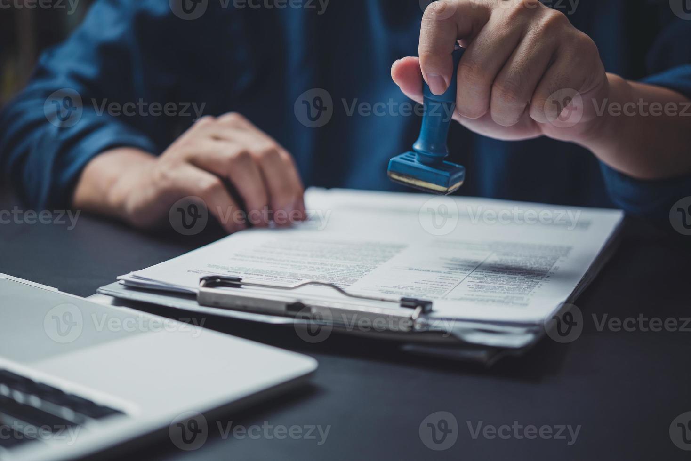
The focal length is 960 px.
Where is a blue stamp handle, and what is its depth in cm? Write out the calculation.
Position in the image: (437, 119)
Endpoints: (426, 164), (457, 45)
Span in pixels = √((457 - 426)² + (164 - 45)²) = 123 px
Actual span ≈ 6.8 cm
Depth = focal length × actual span / span in pixels = 960 × 6.8 / 123 = 53.1 cm
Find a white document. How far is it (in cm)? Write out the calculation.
Position in the image: (414, 255)
Endpoints: (120, 279), (607, 241)
Span in pixels = √((607 - 120)² + (279 - 241)²) = 488 px
Actual span ≈ 27.6 cm
Depth = focal length × actual span / span in pixels = 960 × 27.6 / 488 = 54.3 cm
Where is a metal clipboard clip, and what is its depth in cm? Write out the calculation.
Position in the image: (298, 306)
Endpoints: (197, 292), (431, 310)
Span in pixels = √((431 - 197)² + (310 - 292)²) = 235 px
Actual span ≈ 11.0 cm
Depth = focal length × actual span / span in pixels = 960 × 11.0 / 235 = 44.9 cm
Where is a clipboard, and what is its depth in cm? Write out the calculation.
Position in the image: (342, 317)
Endpoints: (101, 289), (536, 341)
Span in pixels = √((536 - 101)² + (341 - 289)²) = 438 px
Actual span ≈ 19.9 cm
Depth = focal length × actual span / span in pixels = 960 × 19.9 / 438 = 43.6 cm
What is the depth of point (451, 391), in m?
0.404
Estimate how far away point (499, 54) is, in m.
0.514
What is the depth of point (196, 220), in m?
0.655
